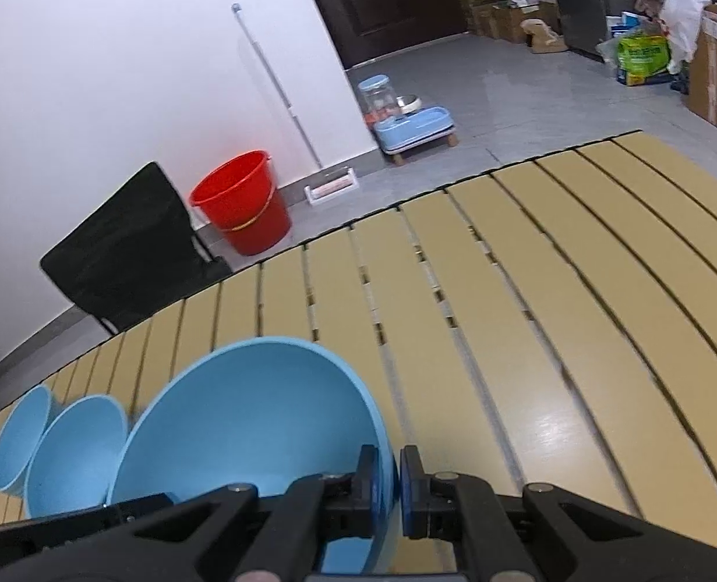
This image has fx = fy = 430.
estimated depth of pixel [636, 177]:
385mm
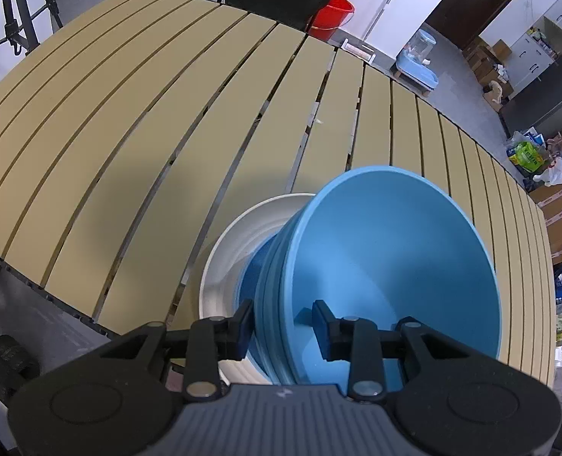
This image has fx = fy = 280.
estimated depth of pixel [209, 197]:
243mm
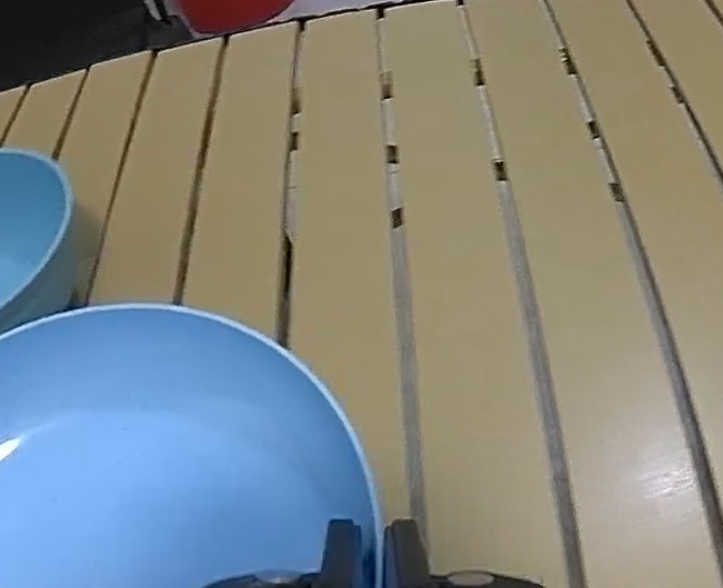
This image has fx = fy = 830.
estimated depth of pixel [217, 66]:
577mm
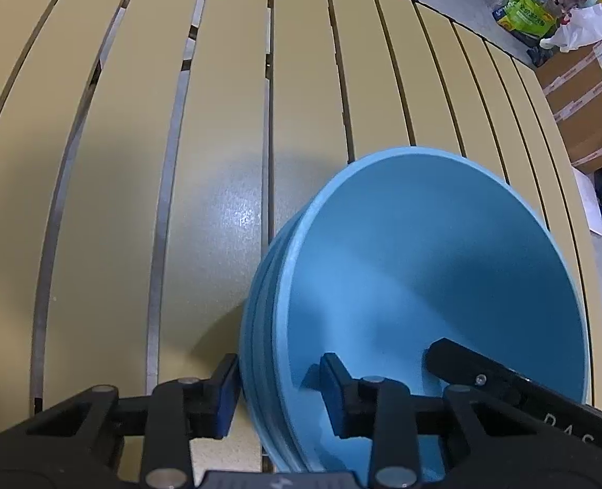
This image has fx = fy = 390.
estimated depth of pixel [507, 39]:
1641mm
